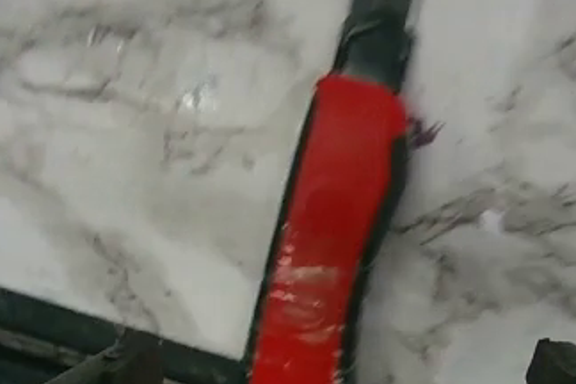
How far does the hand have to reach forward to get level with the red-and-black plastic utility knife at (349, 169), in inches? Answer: Looks like 2.5 inches.
